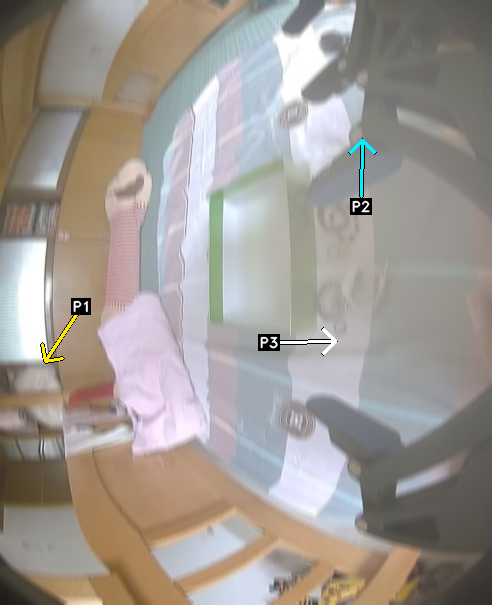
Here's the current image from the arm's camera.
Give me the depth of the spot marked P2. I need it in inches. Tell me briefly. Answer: Close to 2.3 inches.
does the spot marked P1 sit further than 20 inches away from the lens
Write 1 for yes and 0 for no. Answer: 1
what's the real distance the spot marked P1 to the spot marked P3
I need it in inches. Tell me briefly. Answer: Roughly 56.5 inches in a straight line.
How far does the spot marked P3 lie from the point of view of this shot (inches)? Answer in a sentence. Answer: Its depth is about 13.2 inches.
